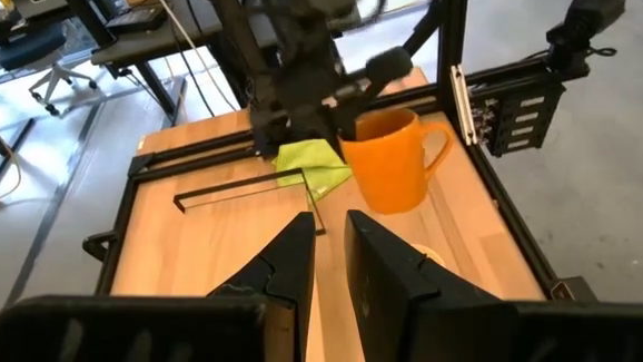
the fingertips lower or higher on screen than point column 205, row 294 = higher
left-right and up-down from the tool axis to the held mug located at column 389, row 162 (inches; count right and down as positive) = (3.6, 3.1)
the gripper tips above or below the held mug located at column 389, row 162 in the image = below
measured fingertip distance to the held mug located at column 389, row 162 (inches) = 12.3
